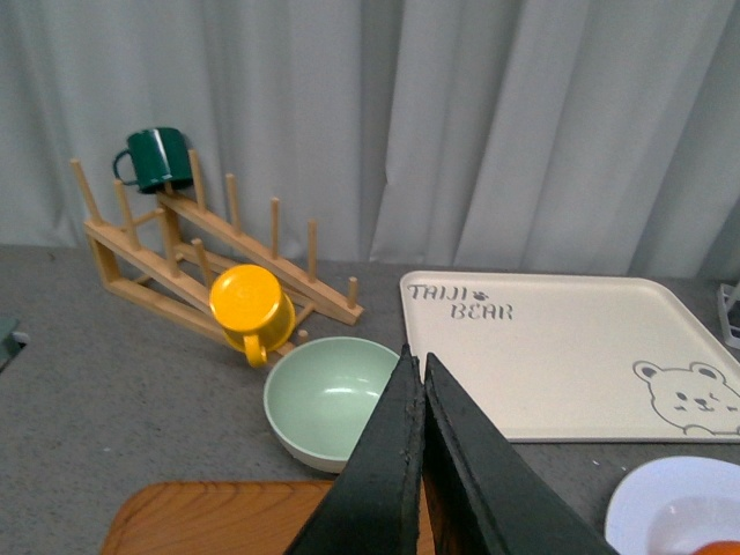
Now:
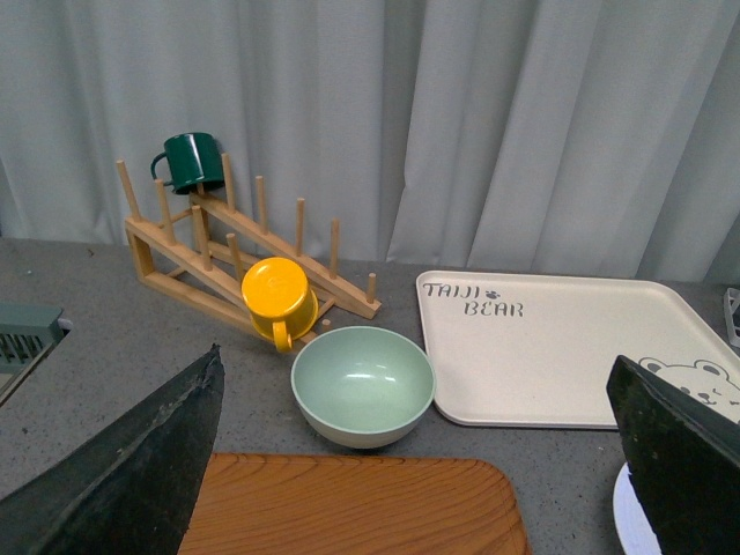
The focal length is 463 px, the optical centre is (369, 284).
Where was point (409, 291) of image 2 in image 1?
[393, 294]
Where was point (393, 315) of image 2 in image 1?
[376, 320]
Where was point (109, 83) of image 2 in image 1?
[63, 74]
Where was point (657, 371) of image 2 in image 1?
[652, 376]
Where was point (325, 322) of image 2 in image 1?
[302, 332]
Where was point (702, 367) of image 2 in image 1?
[698, 370]
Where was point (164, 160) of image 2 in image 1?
[127, 157]
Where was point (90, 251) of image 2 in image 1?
[52, 255]
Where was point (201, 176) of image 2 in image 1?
[168, 174]
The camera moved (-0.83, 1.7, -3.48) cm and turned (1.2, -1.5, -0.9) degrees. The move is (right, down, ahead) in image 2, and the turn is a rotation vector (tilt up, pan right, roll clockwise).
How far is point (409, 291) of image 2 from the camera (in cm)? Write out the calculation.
Match in image 1: (393, 294)
Lens distortion: small
With the camera's turn undone = (393, 294) rotated by (-1.2, 1.5, 0.9) degrees = (405, 304)
Disparity in y = 304 - 291 = 13 px
Pixels from centre = 304 - 284 = 20 px
Depth = (focal length × move down - pixels from centre × move ahead) / disparity = (463 × 1.7 - 20 × (-3.48)) / 13 = (787.1 - (-69.6)) / 13 = 856.7 / 13 = 65.9 cm
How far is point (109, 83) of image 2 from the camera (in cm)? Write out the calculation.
Match in image 1: (63, 74)
Lens distortion: small
With the camera's turn undone = (63, 74) rotated by (-1.2, 1.5, 0.9) degrees = (86, 84)
Disparity in x = 86 - 109 = -23 px
Pixels from centre = 86 - 369 = -283 px
Depth = (focal length × move right - pixels from centre × move ahead) / disparity = (463 × (-0.83) - (-283) × (-3.48)) / (-23) = (-384.29 - 984.84) / (-23) = -1369.13 / (-23) = 59.5 cm
